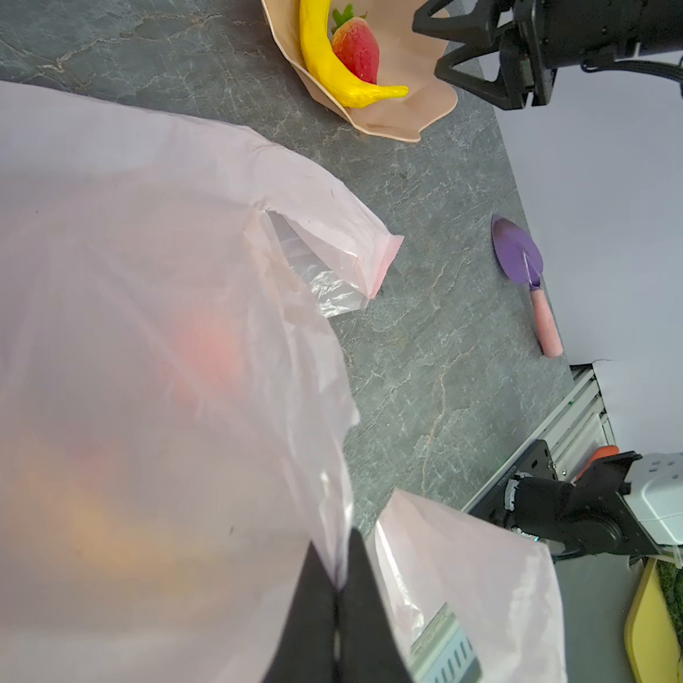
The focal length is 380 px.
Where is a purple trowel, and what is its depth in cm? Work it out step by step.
Pixel: (516, 250)
Opposite edges: (499, 216), (562, 344)
Size in the image = √((562 − 499)² + (344 − 216)²) = 143 px
Real size ≈ 20.1 cm
Depth = focal length × real size ÷ size in the image = 380 × 20.1 ÷ 143 = 53.4 cm
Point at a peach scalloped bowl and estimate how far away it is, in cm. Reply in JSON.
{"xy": [395, 119], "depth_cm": 39.3}
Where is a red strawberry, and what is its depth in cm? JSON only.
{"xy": [353, 38], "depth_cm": 35.5}
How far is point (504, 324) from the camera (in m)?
0.527
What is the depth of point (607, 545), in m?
0.351
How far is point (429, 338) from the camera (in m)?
0.436
